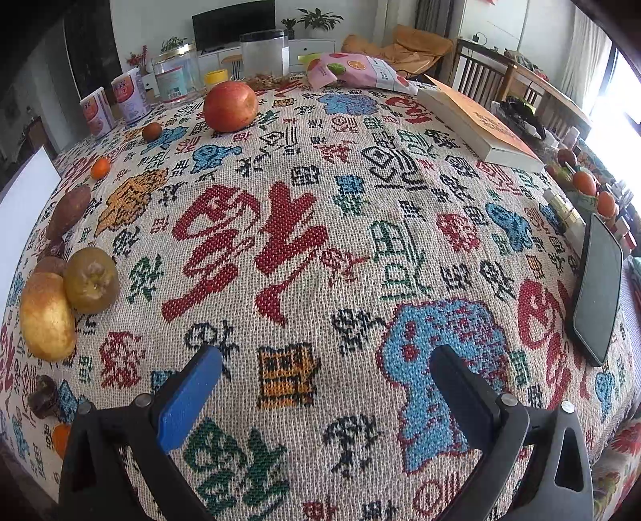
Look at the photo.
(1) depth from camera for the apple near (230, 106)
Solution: Depth: 0.207 metres.
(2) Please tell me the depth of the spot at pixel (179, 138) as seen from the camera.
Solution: That's 0.252 metres.
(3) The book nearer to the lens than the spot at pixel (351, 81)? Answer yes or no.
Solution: Yes
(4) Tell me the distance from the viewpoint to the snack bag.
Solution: That's 0.303 metres.
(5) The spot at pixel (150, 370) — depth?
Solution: Close to 0.115 metres.
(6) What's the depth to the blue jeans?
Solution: No blue jeans in view, so I can't say.
